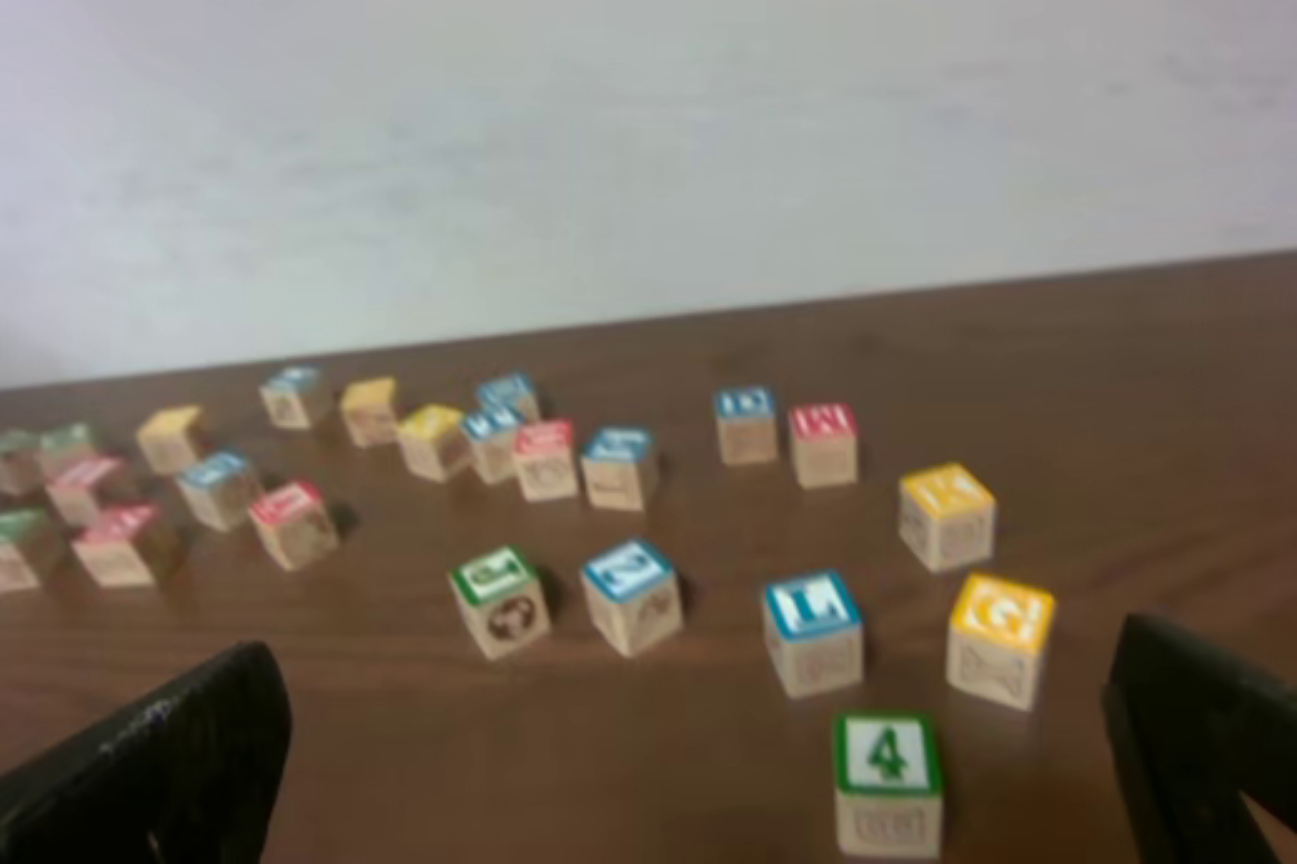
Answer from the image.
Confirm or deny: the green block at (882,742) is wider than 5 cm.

no

